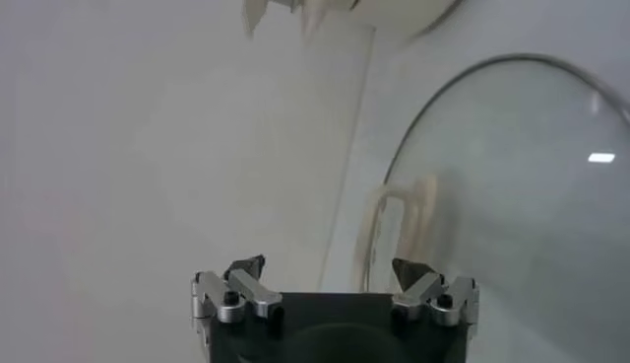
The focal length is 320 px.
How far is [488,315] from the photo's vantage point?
0.703 feet

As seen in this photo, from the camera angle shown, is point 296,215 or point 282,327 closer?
point 282,327

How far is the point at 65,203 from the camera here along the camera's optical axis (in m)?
0.520

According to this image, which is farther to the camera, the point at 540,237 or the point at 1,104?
the point at 1,104

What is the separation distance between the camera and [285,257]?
58.8 cm

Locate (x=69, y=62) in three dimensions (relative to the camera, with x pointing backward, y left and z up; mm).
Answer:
(-492, 380, 184)

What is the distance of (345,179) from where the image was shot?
57.4 cm

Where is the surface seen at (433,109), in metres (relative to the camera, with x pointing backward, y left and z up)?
(-0.320, -0.116, 0.072)

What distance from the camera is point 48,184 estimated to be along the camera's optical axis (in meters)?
0.512

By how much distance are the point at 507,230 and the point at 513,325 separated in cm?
5.8

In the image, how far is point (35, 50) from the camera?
1.588ft

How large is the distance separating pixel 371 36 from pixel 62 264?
0.641 m

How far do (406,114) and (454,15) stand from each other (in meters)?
0.111

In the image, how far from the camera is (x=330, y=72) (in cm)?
55.0

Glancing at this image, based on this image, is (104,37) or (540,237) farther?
(104,37)

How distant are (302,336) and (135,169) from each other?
0.501 metres

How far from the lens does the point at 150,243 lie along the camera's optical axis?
548 mm

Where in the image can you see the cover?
[512, 218]
